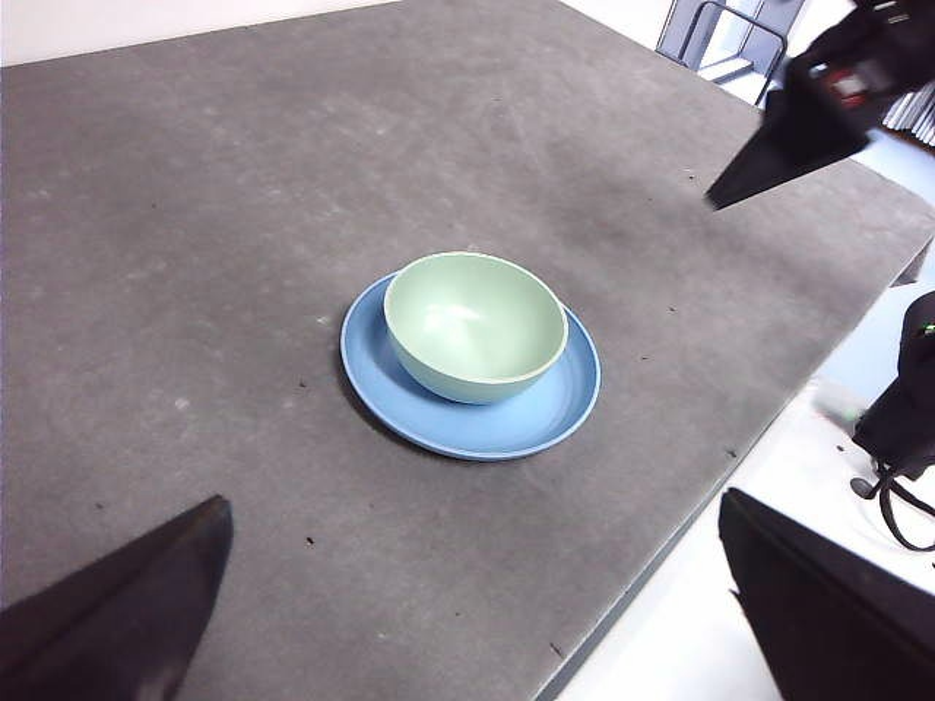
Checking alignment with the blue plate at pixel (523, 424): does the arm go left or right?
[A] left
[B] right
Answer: B
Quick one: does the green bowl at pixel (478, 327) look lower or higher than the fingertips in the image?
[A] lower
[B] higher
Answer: B
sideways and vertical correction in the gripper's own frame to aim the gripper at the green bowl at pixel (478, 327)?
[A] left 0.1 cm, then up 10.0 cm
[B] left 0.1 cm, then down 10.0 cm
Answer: B
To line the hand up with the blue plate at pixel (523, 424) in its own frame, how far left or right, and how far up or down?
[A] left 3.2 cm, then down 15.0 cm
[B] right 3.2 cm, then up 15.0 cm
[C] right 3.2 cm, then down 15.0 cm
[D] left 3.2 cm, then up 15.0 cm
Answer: C
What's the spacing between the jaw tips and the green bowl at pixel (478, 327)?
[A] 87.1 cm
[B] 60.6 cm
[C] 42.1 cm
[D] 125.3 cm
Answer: C
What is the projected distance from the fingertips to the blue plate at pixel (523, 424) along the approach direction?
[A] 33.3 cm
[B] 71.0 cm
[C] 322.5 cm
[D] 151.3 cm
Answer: A
